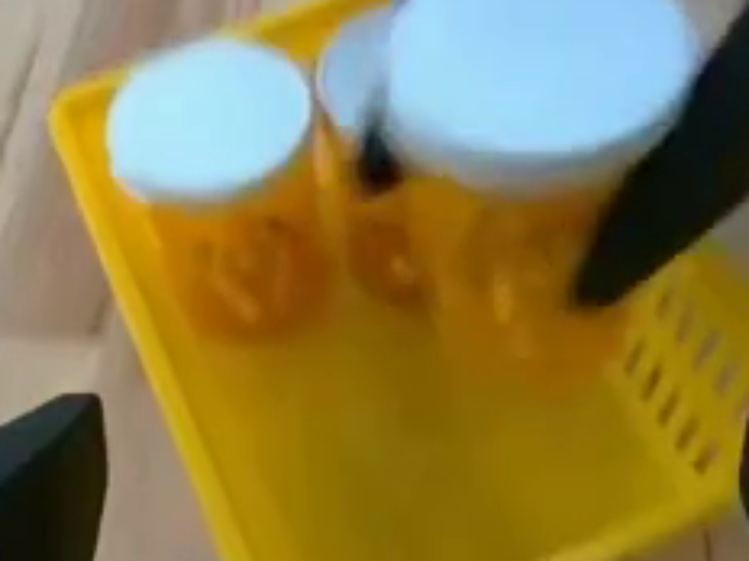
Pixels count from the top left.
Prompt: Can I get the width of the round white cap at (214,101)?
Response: 4.4cm

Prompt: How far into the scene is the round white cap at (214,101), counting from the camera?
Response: 22.8cm

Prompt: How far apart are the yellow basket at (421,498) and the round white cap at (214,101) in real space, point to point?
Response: 10.3cm

